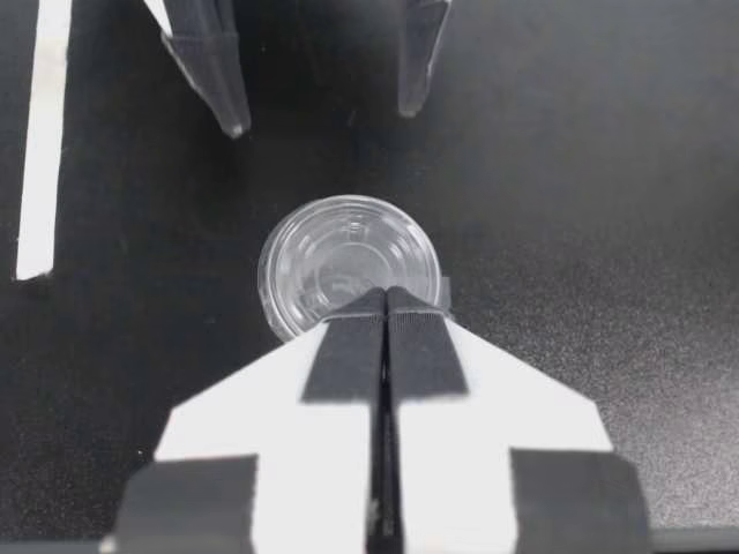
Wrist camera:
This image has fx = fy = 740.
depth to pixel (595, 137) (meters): 0.231
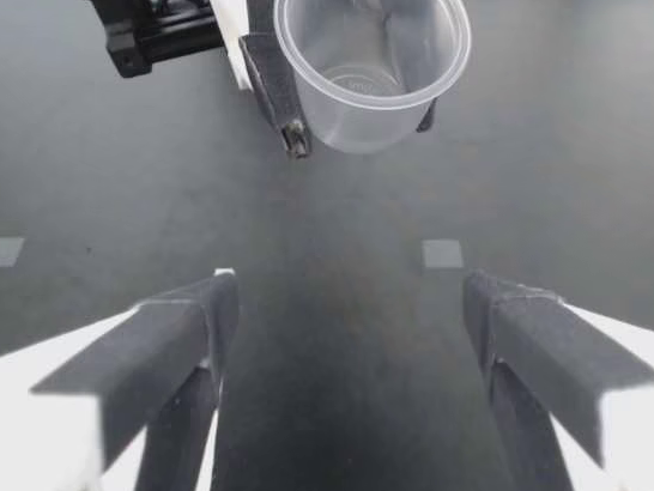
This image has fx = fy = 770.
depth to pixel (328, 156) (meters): 0.405
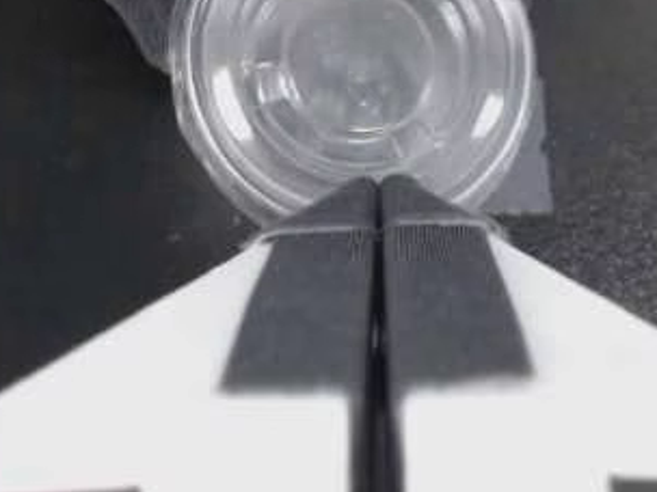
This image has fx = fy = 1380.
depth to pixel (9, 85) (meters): 0.189
